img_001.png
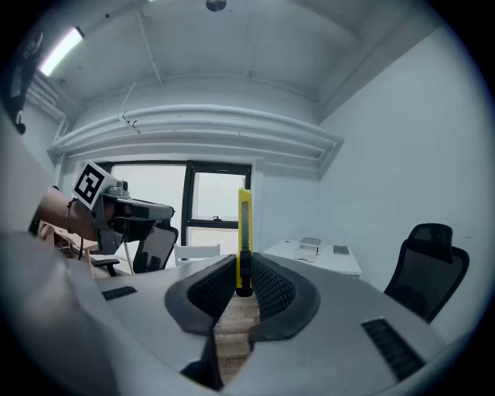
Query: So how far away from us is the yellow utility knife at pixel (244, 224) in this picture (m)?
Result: About 0.11 metres
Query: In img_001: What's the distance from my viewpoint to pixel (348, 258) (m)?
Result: About 0.74 metres
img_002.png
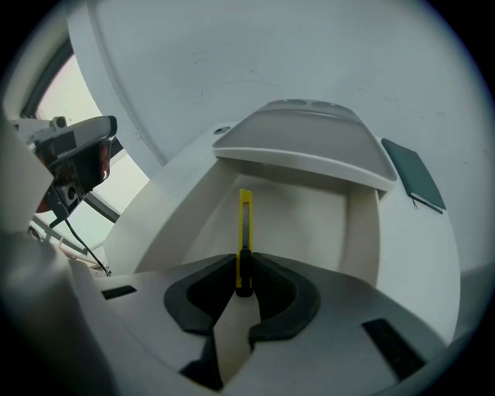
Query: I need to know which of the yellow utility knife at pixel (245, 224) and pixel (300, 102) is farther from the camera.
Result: Pixel (300, 102)
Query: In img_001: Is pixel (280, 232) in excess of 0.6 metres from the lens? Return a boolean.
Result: True
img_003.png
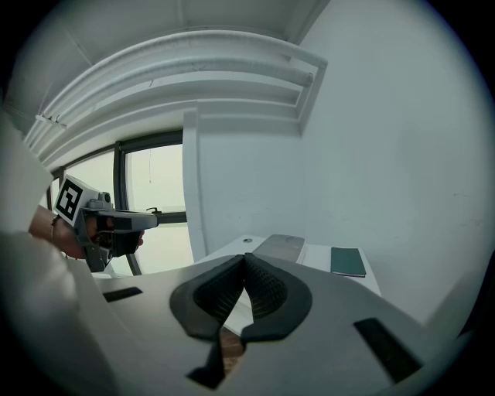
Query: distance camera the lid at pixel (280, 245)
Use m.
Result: About 0.53 metres
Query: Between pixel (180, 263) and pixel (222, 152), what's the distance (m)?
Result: About 1.27 metres
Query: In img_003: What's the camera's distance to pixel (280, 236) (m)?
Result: About 0.63 metres
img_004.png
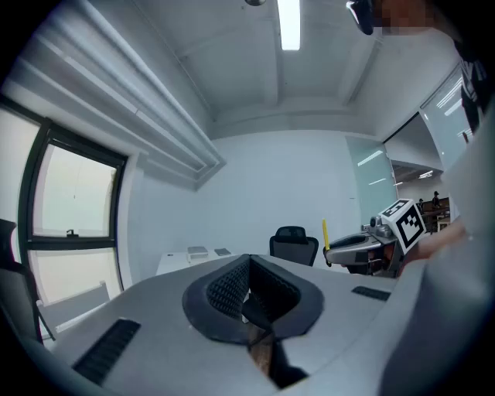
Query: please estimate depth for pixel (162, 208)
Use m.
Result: About 1.17 metres
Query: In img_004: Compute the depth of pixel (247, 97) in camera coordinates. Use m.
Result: About 1.85 metres
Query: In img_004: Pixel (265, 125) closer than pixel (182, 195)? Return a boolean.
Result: False
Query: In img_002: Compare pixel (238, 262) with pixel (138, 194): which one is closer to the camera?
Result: Pixel (238, 262)
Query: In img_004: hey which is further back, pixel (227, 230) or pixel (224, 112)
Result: Pixel (224, 112)
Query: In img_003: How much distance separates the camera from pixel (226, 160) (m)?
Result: About 0.88 metres
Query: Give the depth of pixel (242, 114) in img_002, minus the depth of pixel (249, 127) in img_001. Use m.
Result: -0.67 metres
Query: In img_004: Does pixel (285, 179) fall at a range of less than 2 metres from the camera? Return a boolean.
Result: True
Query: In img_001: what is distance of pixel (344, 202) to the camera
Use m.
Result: About 1.15 metres
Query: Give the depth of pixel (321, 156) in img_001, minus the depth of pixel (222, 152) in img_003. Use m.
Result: 0.71 metres
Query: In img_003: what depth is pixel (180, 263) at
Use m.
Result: About 1.10 metres
